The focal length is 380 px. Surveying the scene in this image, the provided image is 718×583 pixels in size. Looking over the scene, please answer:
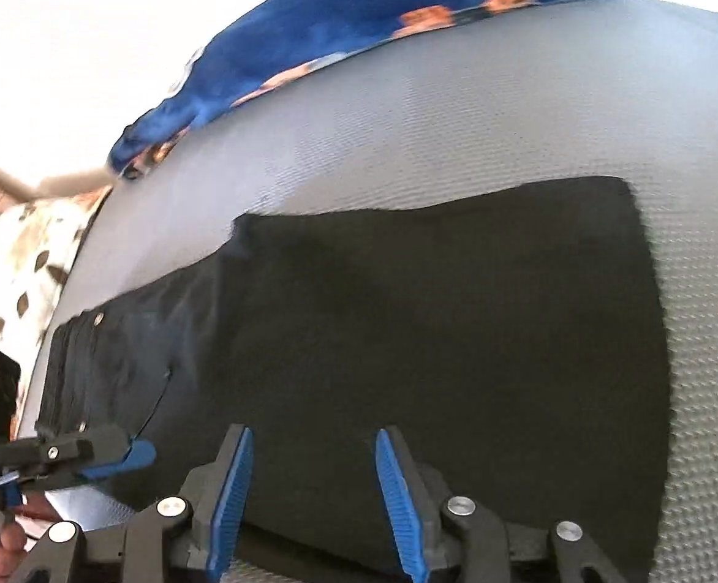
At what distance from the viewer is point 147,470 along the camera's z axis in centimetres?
22.6

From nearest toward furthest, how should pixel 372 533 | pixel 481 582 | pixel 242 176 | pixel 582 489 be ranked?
pixel 481 582
pixel 582 489
pixel 372 533
pixel 242 176

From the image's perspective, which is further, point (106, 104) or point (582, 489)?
point (106, 104)

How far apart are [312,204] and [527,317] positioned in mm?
185

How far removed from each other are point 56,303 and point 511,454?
0.757m

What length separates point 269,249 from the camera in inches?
10.72

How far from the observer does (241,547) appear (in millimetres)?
169

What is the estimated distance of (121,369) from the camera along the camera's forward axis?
297mm

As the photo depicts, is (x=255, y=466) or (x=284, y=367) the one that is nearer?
(x=255, y=466)

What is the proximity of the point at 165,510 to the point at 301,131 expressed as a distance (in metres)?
0.362

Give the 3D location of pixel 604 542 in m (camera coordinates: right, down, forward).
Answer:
(0.104, 0.094, 0.102)

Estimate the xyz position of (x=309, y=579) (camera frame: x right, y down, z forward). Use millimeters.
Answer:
(-20, 141, 146)

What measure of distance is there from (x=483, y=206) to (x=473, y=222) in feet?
0.044

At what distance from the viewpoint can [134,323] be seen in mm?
303

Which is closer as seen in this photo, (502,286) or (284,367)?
(502,286)

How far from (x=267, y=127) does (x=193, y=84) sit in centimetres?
15.5

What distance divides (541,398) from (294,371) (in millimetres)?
134

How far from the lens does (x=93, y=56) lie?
1.508 feet

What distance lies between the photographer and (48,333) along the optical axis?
1.679ft

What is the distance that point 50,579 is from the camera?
3.6 centimetres

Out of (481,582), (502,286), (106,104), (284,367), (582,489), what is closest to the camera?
(481,582)

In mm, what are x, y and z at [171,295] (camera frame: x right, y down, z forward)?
(-163, 0, 302)

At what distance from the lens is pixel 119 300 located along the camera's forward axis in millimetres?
323
